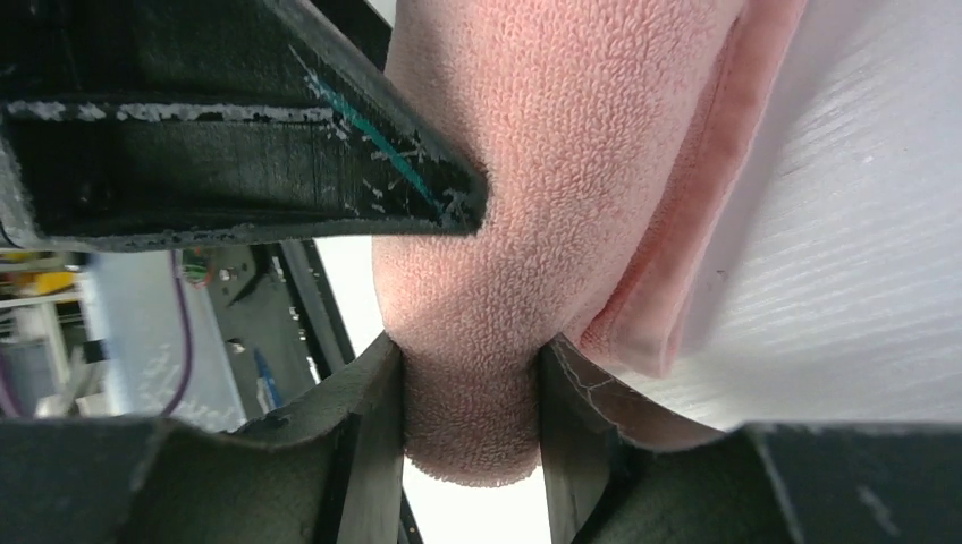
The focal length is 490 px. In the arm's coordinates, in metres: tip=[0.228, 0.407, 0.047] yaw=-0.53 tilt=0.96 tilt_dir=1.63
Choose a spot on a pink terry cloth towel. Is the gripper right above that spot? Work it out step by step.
Pink terry cloth towel: at (596, 96)
Where the gripper would land: (543, 307)
Offset right in the image ≈ 0.050 m
Offset up in the image ≈ 0.056 m
Image right, in the arm's axes = (cos(yaw), sin(yaw)) = (cos(-0.53), sin(-0.53)) = (0.863, -0.506)
Image up, in the arm's axes = (-sin(yaw), cos(yaw)) = (0.506, 0.863)
Move = offset right * image right + offset up * image up = 0.050 * (0.863, -0.506) + 0.056 * (0.506, 0.863) = (0.071, 0.023) m
Target = tip + move = (0.228, 0.407) + (0.071, 0.023) = (0.299, 0.430) m
Length of the move = sqrt(0.071^2 + 0.023^2) = 0.075 m
Lined up (within 0.02 m)? 0.075 >= 0.02, so no
